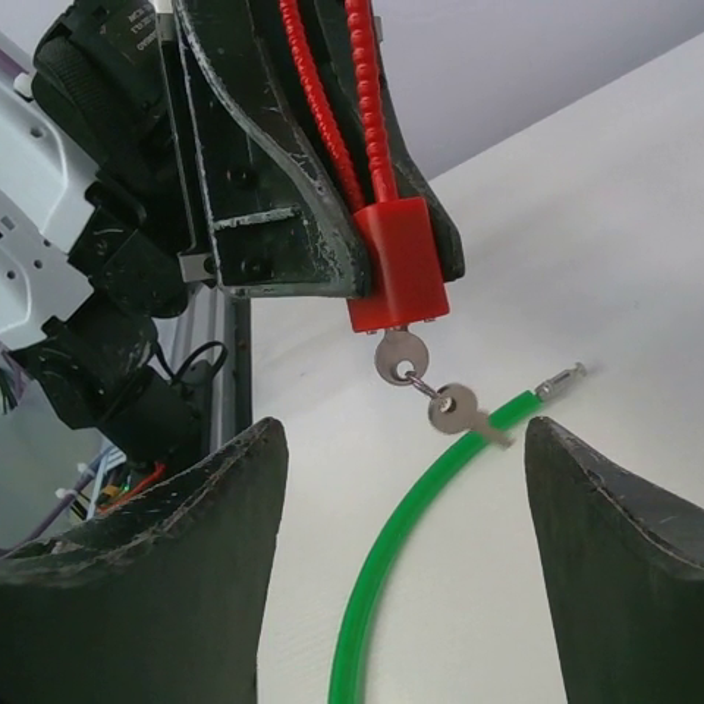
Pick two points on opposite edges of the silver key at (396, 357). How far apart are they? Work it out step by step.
Real size ≈ 1.5 cm
Edge pixels: (376, 357), (429, 357)
Size in the image = 429 - 376 = 53 px
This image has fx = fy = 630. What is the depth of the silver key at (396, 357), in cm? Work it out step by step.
Depth = focal length × real size / size in the image = 630 × 1.5 / 53 = 17.8 cm
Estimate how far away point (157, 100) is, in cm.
27.4
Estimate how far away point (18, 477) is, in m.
0.613
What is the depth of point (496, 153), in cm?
68.0
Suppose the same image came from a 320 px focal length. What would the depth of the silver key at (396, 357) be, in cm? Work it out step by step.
Depth = focal length × real size / size in the image = 320 × 1.5 / 53 = 9.1 cm
